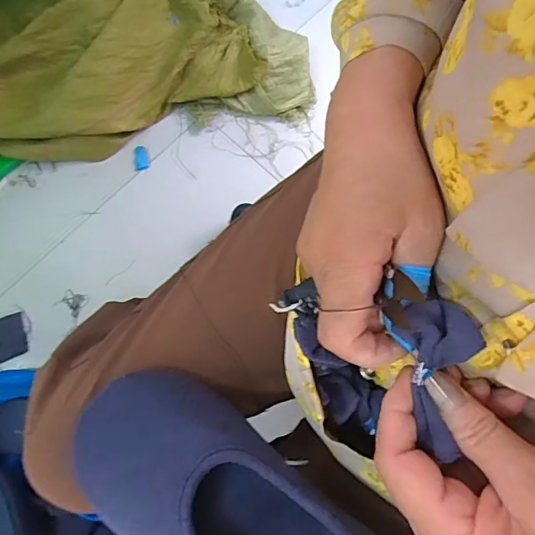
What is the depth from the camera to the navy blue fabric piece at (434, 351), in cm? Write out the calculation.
Opposite edges: (414, 302), (455, 462)
Physical size across the line of sight ≈ 7.7 cm
Size in the image = √((455 − 414)² + (462 − 302)²) = 165 px
Focal length ≈ 450 px
Distance from the camera = focal length × physical size ÷ size in the image = 450 × 7.7 ÷ 165 = 21.0 cm
